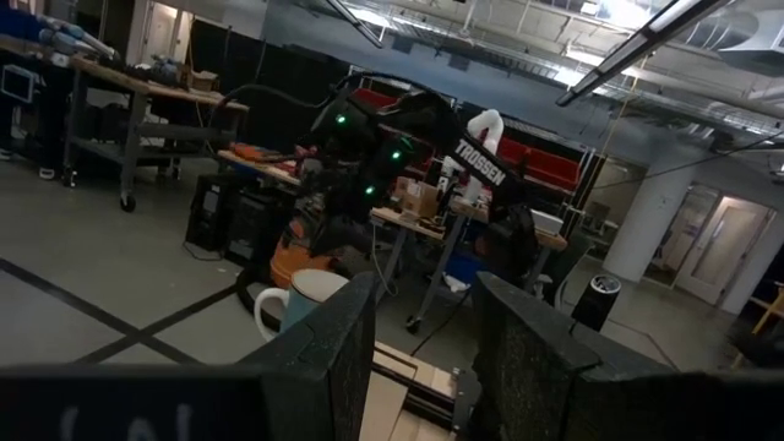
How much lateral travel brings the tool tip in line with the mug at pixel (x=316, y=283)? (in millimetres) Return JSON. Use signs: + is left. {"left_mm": 114}
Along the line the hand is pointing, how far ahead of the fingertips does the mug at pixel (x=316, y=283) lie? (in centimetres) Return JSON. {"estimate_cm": 36.9}
